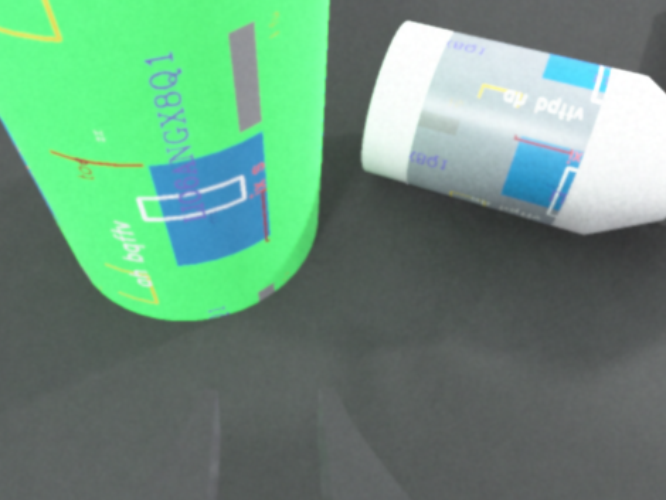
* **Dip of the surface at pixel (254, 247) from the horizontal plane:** 88 degrees
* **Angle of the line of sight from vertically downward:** 37 degrees
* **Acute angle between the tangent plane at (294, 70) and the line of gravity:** 1 degree
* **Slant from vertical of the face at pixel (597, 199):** 13 degrees
